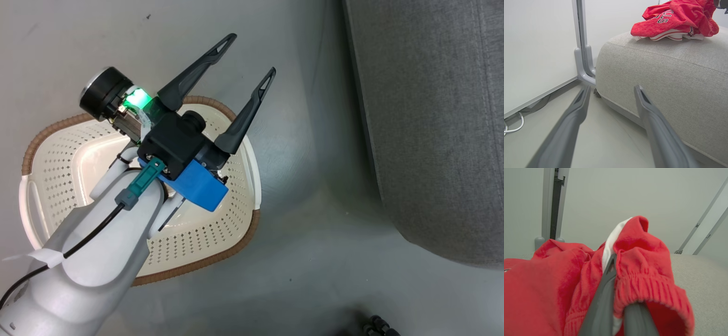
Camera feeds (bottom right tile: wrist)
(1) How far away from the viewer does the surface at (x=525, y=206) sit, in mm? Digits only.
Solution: 413
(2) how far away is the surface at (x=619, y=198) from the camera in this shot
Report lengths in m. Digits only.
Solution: 0.550
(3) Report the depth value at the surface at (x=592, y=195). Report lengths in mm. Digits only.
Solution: 492
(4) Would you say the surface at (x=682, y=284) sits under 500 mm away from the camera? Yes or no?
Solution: yes
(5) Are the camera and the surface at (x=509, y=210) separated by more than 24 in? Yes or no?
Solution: no
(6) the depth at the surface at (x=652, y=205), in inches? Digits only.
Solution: 25.8
